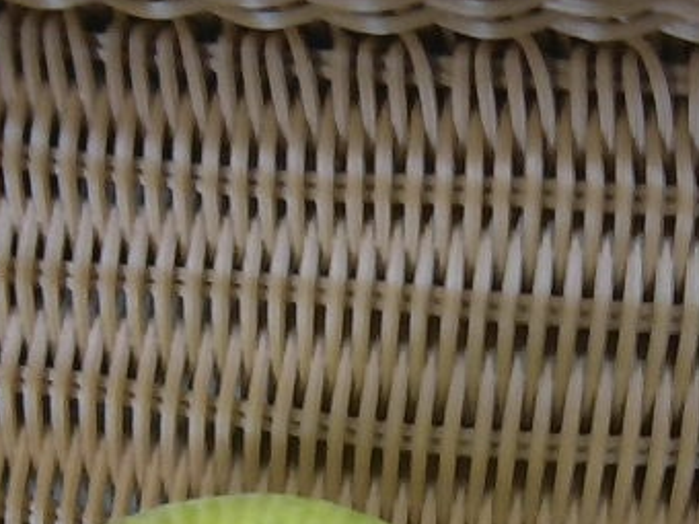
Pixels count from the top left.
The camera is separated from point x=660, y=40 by 16.5 centimeters.
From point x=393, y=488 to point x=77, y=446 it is 6.1 centimeters.
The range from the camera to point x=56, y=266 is 18.6 centimeters.
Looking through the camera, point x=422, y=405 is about 17.2 centimeters away.
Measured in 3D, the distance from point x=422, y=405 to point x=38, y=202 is 8.1 centimeters.
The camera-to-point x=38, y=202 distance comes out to 18.7 centimeters.
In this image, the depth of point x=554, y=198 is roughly 16.6 centimeters.
